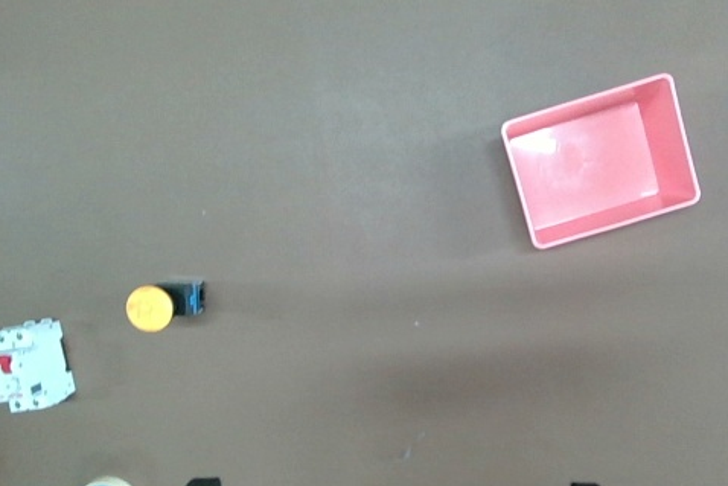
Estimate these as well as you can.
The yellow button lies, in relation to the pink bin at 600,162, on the left side of it in the image.
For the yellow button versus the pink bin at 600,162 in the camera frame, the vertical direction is down.
